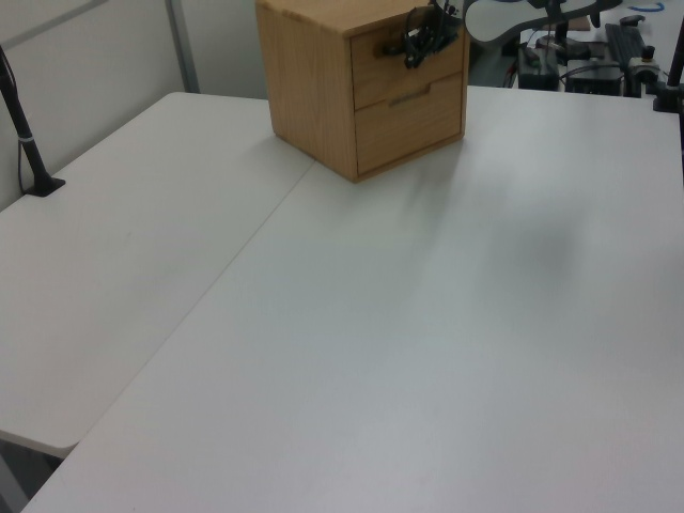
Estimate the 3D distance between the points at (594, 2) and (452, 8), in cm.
28.7
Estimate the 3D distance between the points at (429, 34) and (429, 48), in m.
0.056
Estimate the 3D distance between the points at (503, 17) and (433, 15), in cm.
21.6
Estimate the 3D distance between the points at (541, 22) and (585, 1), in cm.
7.2
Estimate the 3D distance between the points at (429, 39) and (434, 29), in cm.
3.7
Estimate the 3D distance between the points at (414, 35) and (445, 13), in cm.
7.8
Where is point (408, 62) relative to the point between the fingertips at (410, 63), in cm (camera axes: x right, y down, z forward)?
-0.7, 0.4, -2.2
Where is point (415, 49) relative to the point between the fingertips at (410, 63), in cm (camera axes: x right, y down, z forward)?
0.3, -1.3, -5.2
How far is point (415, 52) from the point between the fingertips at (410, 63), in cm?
5.4
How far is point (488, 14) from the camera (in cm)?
103.4
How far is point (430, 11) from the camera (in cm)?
121.7
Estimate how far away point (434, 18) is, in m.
1.213
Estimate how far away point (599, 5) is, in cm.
95.1
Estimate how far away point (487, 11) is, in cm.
103.3
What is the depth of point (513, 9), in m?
1.014
